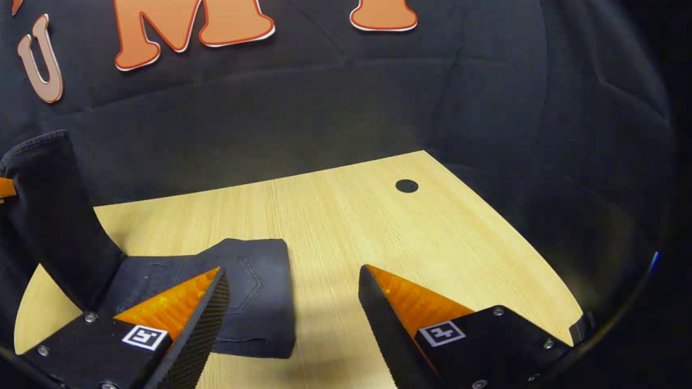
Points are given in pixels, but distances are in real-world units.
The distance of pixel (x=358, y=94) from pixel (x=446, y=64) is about 239 millimeters.
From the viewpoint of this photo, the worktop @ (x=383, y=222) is 503 millimeters away.
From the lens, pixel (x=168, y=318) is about 81 millimeters away.
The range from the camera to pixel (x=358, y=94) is 524 millimeters.
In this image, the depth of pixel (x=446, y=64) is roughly 513 millimeters.
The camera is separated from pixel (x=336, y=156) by 631 millimeters.
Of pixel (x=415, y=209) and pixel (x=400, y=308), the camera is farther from pixel (x=415, y=209).
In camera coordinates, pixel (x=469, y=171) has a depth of 750 millimeters.
